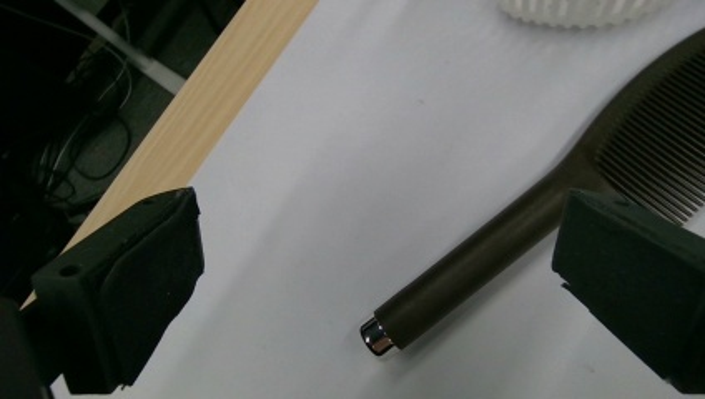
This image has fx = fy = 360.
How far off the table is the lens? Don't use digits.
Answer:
six inches
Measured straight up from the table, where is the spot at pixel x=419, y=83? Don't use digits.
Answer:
zero inches
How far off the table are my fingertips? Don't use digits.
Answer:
two inches
